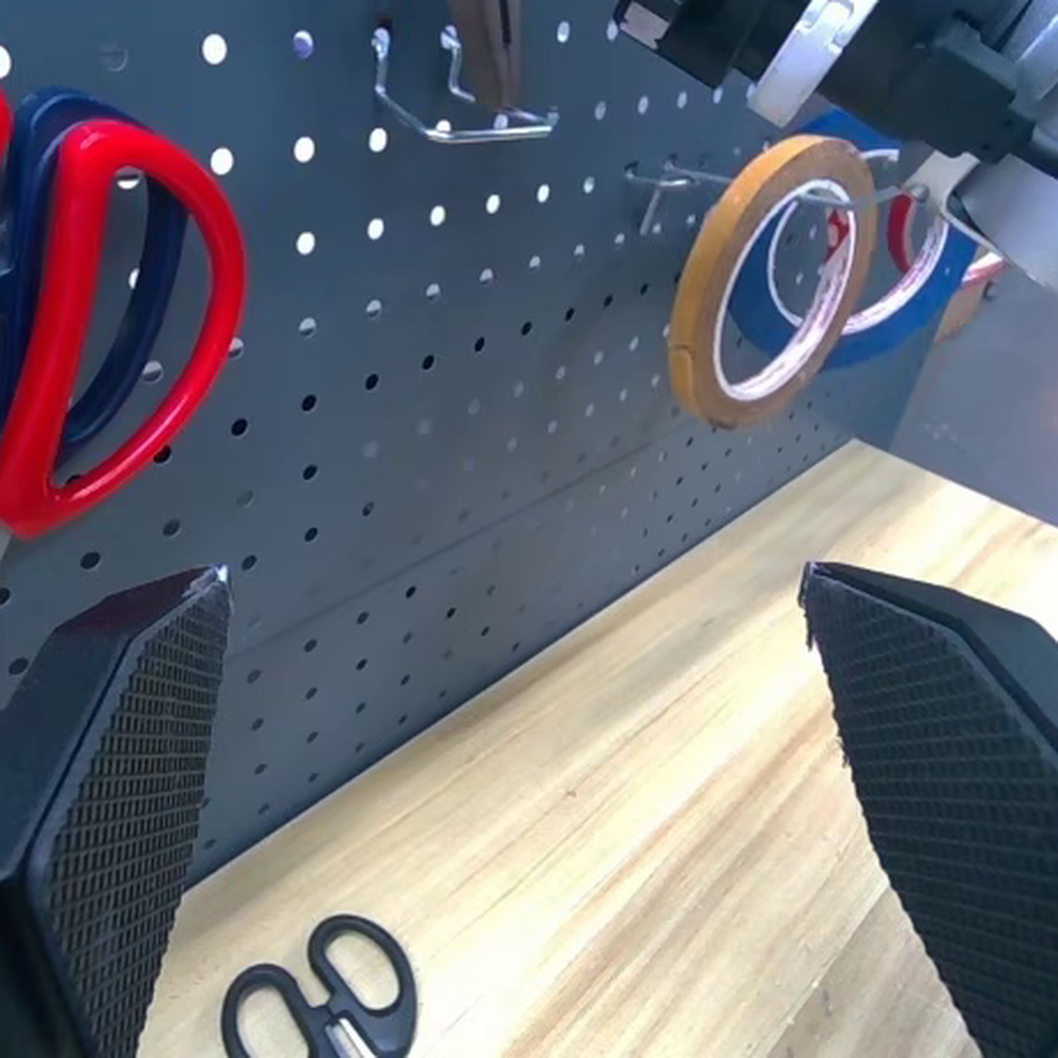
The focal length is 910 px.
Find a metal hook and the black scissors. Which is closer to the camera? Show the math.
Metal hook: at (405, 115), depth ≈ 23.1 cm
Black scissors: at (389, 1029), depth ≈ 29.5 cm
Compare the depths: 23.1 < 29.5
Closer: metal hook
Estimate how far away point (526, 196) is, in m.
0.28
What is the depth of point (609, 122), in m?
0.29
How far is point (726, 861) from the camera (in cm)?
36.1
